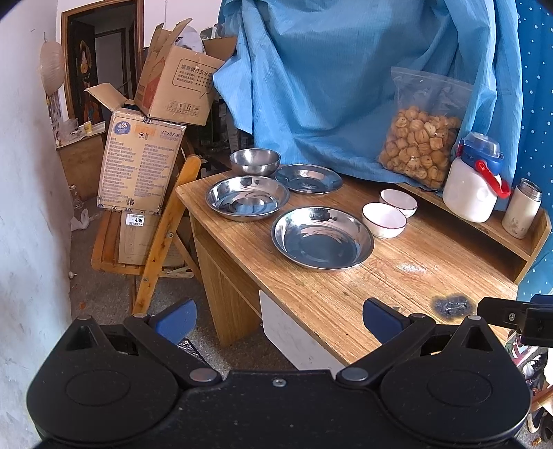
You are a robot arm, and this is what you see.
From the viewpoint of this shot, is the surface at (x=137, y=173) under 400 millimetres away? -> no
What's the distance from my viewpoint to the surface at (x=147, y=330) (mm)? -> about 77 millimetres
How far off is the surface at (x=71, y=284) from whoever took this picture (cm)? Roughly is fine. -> about 117 centimetres
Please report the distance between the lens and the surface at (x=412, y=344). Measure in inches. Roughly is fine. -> about 3 inches
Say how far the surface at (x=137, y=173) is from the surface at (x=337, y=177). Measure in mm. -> about 516 millimetres
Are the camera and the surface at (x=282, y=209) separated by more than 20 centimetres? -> yes
